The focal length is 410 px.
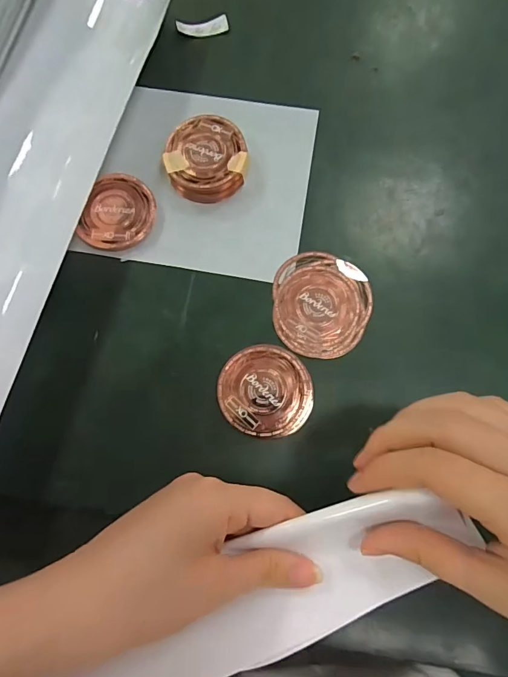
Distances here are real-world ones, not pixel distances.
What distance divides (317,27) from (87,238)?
0.881 ft

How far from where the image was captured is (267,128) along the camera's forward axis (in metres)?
0.333

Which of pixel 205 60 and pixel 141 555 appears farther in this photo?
pixel 205 60

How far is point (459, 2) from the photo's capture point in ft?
1.184

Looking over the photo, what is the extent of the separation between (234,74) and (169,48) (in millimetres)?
61

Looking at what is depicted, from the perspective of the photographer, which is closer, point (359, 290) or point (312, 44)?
point (359, 290)

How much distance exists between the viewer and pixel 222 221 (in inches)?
12.46

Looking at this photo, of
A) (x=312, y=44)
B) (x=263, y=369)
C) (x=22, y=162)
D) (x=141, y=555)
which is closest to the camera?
(x=141, y=555)

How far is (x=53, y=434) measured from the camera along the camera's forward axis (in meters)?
0.272

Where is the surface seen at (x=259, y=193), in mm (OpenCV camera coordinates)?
(4, -112, 322)

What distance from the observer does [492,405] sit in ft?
0.642

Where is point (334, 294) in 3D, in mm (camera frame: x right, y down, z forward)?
(58, -32, 301)

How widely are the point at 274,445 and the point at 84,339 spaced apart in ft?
0.492

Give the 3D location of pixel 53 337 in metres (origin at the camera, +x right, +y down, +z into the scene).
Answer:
(-0.137, -0.001, 0.284)

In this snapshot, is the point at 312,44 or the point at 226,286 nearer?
the point at 226,286

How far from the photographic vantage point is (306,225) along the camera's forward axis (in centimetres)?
31.7

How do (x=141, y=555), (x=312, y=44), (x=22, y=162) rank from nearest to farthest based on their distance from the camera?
1. (x=141, y=555)
2. (x=22, y=162)
3. (x=312, y=44)

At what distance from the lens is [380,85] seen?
1.121 ft

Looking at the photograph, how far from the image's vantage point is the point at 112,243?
0.305 meters

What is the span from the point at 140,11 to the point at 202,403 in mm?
326

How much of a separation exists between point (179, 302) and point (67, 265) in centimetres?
8.4

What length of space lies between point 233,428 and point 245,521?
0.263ft

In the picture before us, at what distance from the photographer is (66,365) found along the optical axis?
0.282 metres
